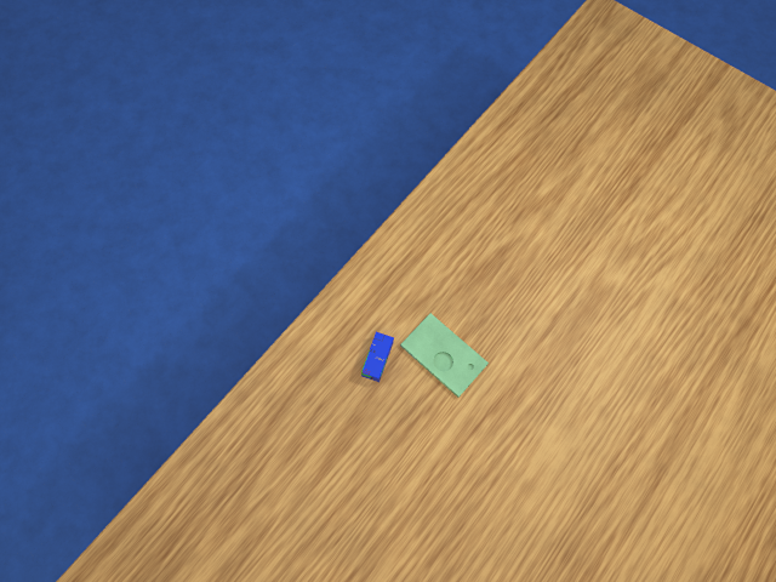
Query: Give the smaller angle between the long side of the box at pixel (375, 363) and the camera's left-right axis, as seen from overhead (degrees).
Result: 71°.
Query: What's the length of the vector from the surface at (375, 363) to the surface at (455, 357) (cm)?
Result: 10.5 cm.
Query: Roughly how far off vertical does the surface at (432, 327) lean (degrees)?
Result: 90°.
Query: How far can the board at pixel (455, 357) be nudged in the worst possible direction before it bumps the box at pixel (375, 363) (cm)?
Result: 1.0 cm.
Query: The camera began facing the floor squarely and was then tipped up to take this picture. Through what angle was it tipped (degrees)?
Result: 20°.
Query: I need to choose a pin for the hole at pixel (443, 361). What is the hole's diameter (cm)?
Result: 2.6 cm.
